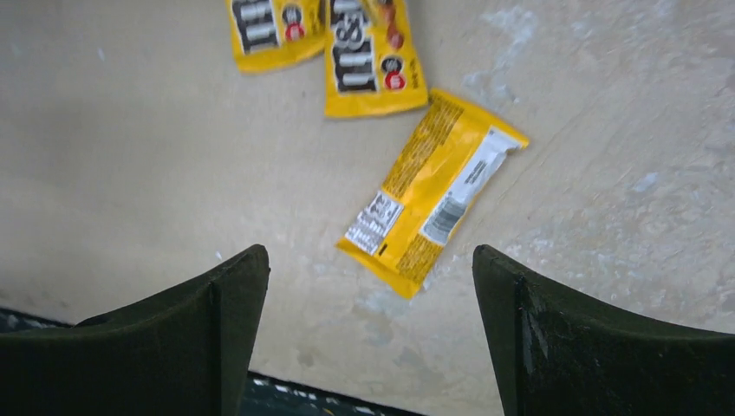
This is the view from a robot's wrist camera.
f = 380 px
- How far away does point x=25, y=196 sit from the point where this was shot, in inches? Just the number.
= 12.0
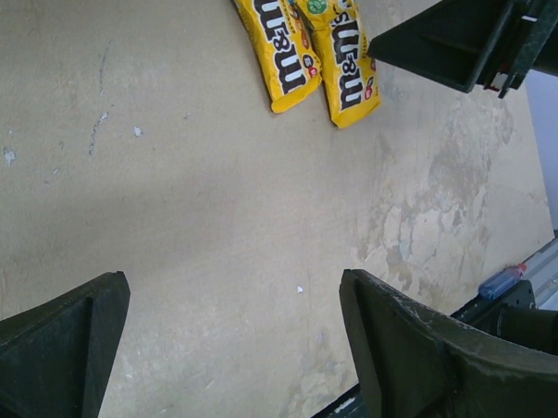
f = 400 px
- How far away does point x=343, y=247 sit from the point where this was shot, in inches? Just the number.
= 13.5
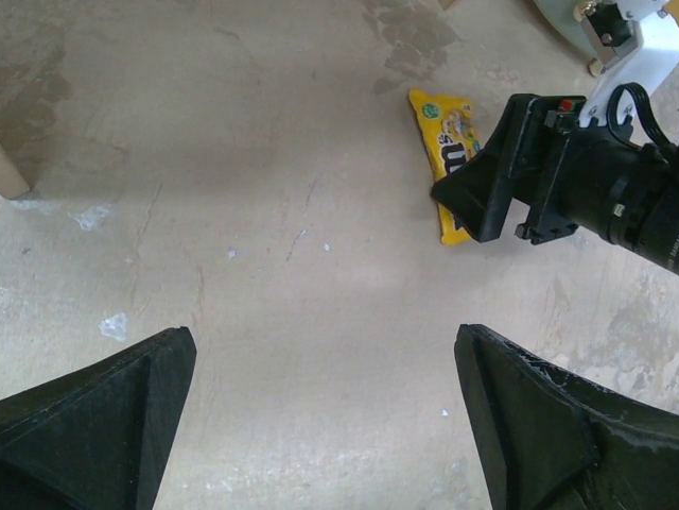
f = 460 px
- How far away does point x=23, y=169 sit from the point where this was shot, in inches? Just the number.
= 10.7
